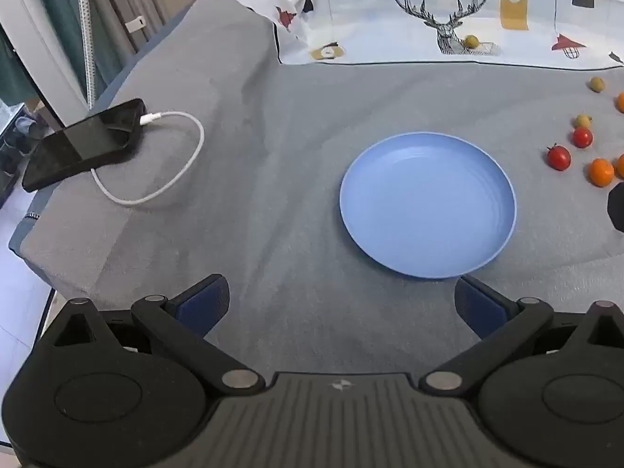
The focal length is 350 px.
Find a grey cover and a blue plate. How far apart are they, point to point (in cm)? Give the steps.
Grey cover: at (254, 213), depth ~ 40.1 cm
Blue plate: at (425, 203), depth ~ 38.5 cm
Gap across the image ~ 19.8 cm
Depth gap = 40.1 - 38.5 = 1.6 cm
Straight-line distance = sqrt(gap across the image**2 + depth gap**2) = sqrt(19.8**2 + 1.6**2) = 19.9 cm
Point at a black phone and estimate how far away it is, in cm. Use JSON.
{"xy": [106, 138], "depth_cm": 26.9}
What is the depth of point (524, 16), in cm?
57.5
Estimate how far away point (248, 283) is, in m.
0.35
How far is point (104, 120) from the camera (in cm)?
28.5
